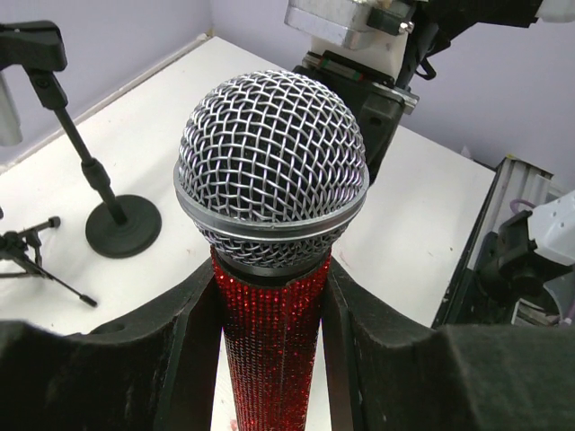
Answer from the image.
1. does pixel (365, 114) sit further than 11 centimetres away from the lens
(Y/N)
Y
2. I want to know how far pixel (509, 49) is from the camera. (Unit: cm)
approx. 57.6 centimetres
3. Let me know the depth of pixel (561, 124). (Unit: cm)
approx. 61.1 centimetres
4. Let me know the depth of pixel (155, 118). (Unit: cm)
approx. 68.2 centimetres
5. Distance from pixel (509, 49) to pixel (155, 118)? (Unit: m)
approx. 0.640 metres
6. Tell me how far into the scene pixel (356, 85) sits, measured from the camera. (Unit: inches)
approx. 8.6 inches
